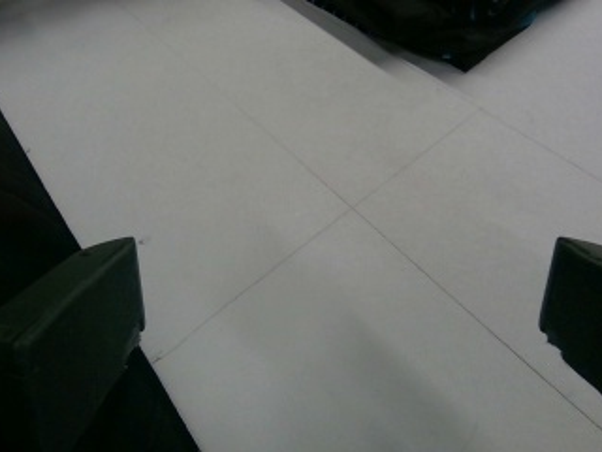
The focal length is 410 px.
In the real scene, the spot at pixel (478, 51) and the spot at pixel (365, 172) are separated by 4.1 inches, point to point.
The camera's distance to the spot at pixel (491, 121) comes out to 8.3 inches.
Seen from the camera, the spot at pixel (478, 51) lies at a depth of 9.0 inches.
